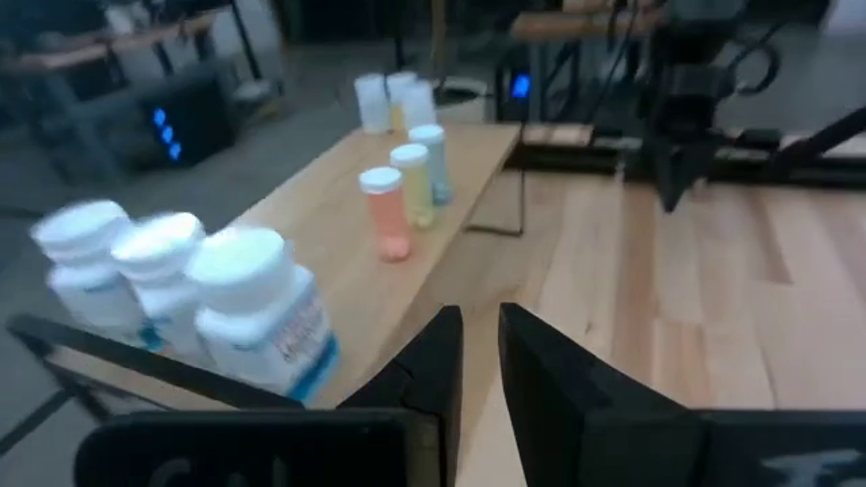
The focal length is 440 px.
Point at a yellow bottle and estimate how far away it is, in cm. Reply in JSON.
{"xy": [410, 154], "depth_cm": 30.5}
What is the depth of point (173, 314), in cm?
20.4
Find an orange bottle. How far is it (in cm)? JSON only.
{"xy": [380, 180], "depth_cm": 27.6}
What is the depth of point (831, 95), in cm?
267.3
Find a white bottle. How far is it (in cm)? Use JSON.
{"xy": [263, 325], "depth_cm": 18.2}
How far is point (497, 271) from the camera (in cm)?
51.9
